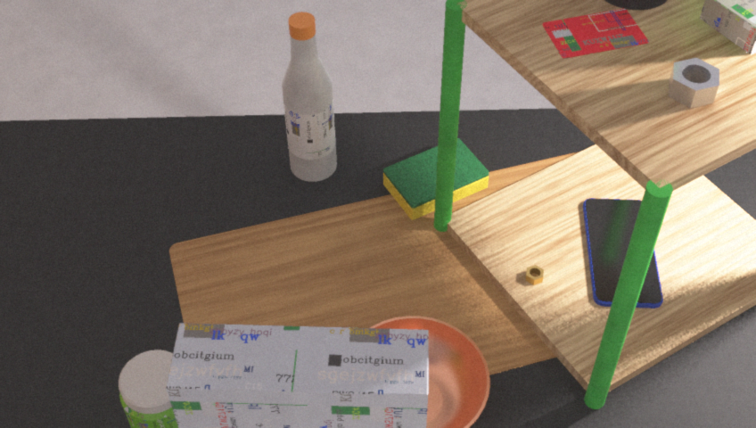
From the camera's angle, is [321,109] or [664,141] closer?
[664,141]

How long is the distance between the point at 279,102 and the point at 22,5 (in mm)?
841

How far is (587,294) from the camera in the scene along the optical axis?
1.098 meters

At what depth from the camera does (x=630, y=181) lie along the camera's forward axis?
1213mm

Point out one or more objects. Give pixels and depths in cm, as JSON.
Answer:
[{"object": "phone", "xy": [612, 249], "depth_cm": 113.0}, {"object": "sponge", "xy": [420, 179], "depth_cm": 119.9}]

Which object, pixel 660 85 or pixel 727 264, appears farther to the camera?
pixel 727 264

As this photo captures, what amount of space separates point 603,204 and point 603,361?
27.8 cm

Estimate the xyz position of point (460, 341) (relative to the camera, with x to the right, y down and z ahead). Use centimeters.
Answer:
(8.7, 13.6, 103.0)

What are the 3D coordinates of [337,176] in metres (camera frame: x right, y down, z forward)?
(-0.052, -0.049, 1.243)

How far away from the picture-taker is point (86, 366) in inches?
41.65

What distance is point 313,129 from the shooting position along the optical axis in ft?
3.838

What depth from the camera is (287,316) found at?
3.605ft

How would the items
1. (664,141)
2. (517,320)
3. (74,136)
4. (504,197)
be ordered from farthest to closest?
1. (74,136)
2. (504,197)
3. (517,320)
4. (664,141)

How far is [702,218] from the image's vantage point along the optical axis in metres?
1.171

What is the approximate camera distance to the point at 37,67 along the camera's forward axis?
2.509 metres

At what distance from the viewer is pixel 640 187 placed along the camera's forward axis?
47.47 inches

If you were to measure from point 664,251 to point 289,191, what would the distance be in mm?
462

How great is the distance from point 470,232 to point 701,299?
27.2cm
